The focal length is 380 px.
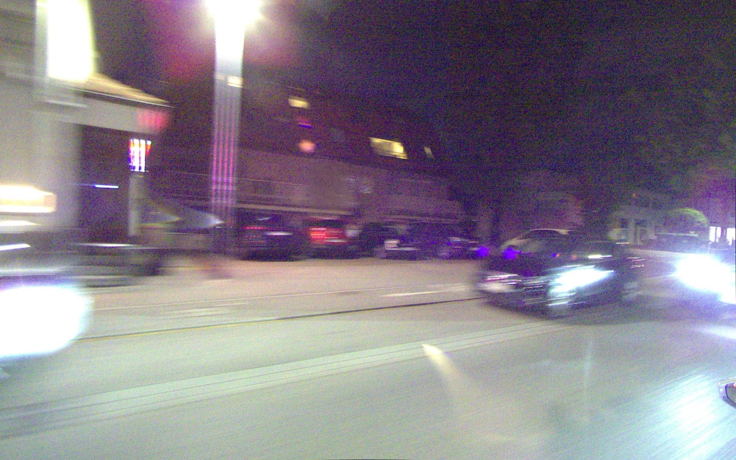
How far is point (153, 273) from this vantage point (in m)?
8.56

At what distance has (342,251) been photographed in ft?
48.4

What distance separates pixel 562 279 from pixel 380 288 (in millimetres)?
3667

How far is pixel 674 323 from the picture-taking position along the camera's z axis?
6469 mm

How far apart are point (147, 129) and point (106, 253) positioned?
11.0 feet

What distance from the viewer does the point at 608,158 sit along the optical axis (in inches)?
765

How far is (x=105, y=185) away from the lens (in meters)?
11.9

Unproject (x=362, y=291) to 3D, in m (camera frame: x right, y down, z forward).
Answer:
(-0.17, 1.20, 8.04)

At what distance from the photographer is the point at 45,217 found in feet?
21.7

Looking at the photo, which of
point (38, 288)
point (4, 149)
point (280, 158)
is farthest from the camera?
point (280, 158)

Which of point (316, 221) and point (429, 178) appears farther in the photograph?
point (429, 178)

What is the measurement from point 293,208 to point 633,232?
39668 mm

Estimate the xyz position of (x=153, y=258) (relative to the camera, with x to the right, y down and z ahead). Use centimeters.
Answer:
(-491, 56, 855)

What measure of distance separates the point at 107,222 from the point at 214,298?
760cm

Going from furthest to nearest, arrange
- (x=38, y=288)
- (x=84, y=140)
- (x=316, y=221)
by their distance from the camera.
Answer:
(x=316, y=221)
(x=84, y=140)
(x=38, y=288)

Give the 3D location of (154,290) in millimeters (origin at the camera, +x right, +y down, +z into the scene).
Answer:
(-4149, 1063, 7236)

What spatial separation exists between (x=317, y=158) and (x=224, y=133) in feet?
45.1

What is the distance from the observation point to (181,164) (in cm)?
2255

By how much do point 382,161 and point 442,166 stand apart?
5.18 meters

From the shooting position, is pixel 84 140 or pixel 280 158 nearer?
pixel 84 140

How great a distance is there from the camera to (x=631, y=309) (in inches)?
297

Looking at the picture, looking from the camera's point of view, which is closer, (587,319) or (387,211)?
(587,319)

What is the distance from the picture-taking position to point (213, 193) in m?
19.2
